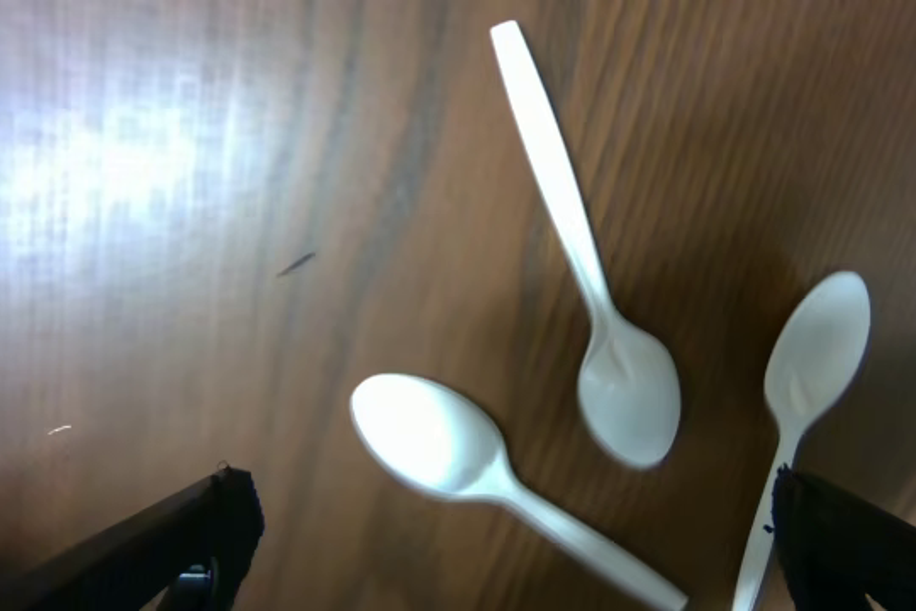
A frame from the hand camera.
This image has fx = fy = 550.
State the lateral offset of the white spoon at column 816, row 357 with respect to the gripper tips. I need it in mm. right: 120 millimeters
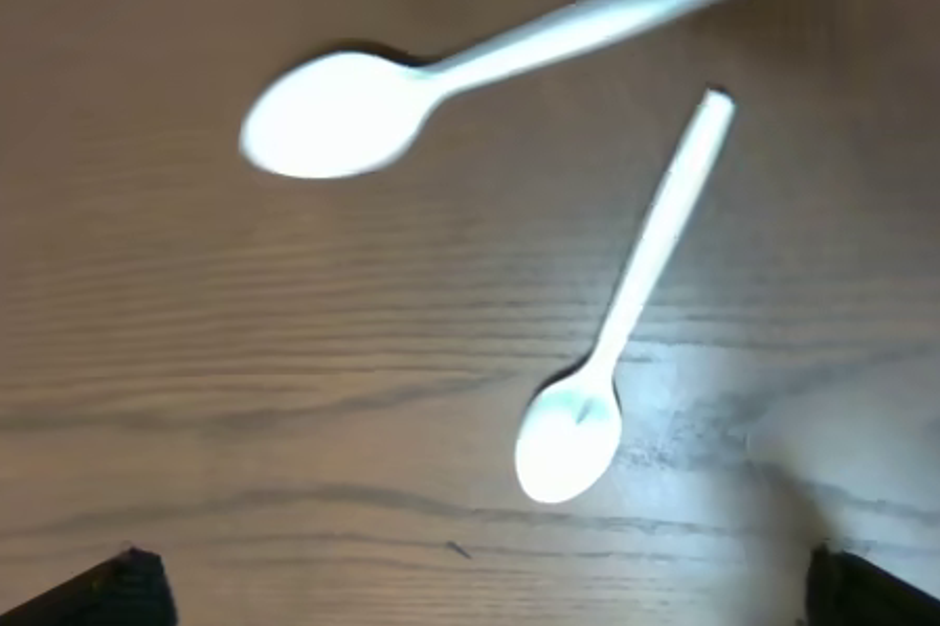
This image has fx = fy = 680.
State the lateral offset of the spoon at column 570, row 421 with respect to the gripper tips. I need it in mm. right: 35 millimeters
